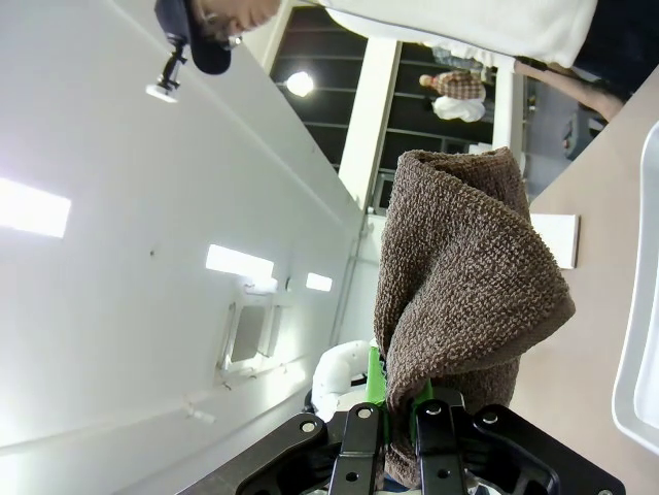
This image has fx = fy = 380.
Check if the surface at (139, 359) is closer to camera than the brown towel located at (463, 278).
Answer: no
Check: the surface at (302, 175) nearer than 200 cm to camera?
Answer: no
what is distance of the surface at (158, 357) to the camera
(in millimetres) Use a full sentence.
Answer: In camera coordinates, the surface at (158, 357) has a depth of 2181 mm.
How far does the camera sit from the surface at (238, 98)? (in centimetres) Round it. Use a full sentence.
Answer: Along the camera's viewing axis, the surface at (238, 98) is 254 cm out.
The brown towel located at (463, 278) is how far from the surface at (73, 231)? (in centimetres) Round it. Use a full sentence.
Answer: The distance separating the surface at (73, 231) and the brown towel located at (463, 278) is roughly 185 cm.
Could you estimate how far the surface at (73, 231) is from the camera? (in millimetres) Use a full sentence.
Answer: Looking through the camera, the surface at (73, 231) is about 1494 mm away.
